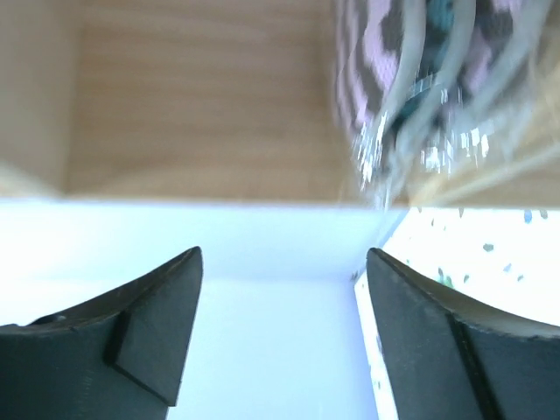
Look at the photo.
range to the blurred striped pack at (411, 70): 11.8 cm
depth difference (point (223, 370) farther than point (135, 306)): 72.3 cm
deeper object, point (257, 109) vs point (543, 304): Point (543, 304)
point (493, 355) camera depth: 5.9 cm
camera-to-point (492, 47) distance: 11.7 cm
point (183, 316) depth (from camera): 12.2 cm
